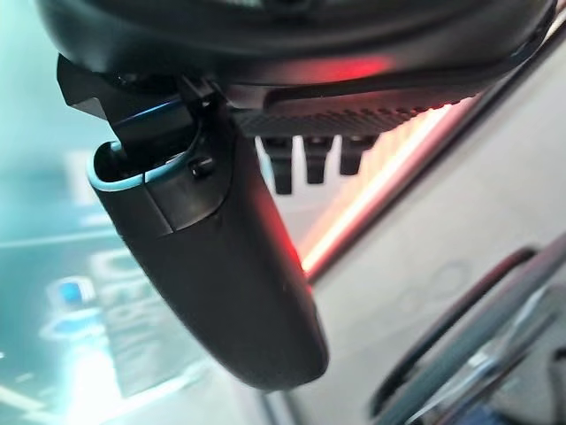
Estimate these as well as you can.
Prompt: Please report the distance between the lens and point (x=410, y=172). (Unit: centimetres) Reply in plain English.
Response: The photo places point (x=410, y=172) at a depth of 70.5 cm.

Prompt: Estimate the camera's range to point (x=458, y=131). (Unit: centimetres) Reply in plain English.
Response: Measured from the camera, point (x=458, y=131) is 61.0 cm away.

Prompt: More than 3 cm between the camera and point (x=229, y=282)? True or false?
Response: true

Prompt: Ranking point (x=246, y=112) and point (x=548, y=63) by distance from the camera, which comes out farther? Reply in plain English.
Response: When point (x=246, y=112) and point (x=548, y=63) are compared by camera distance, the farther is point (x=548, y=63).

